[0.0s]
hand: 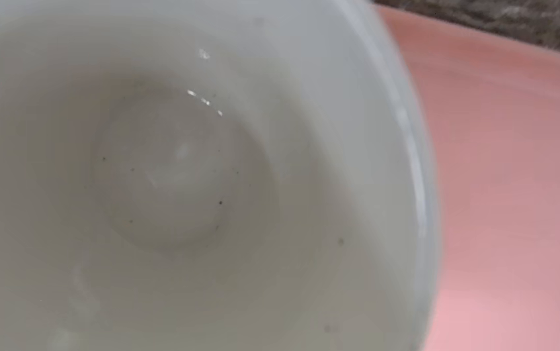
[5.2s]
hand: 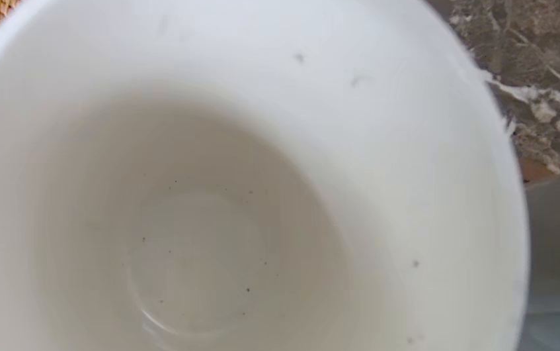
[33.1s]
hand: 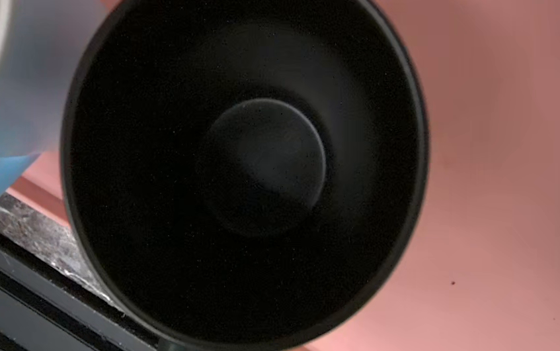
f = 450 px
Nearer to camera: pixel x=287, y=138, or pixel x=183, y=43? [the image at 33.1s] Of pixel x=287, y=138 and pixel x=183, y=43, the shallower in depth is pixel x=183, y=43.
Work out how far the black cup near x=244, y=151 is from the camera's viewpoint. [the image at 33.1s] The range from the camera to the black cup near x=244, y=151 is 20.0 centimeters.
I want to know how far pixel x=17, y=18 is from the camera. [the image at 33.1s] Pixel x=17, y=18 appears at a camera distance of 10.9 centimeters.
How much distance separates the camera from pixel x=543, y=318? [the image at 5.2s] Looking through the camera, pixel x=543, y=318 is about 17.5 centimeters away.
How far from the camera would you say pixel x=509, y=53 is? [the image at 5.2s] Measured from the camera, pixel x=509, y=53 is 27.4 centimeters away.
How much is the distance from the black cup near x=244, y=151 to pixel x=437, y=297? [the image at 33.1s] The black cup near x=244, y=151 and pixel x=437, y=297 are 10.5 centimeters apart.
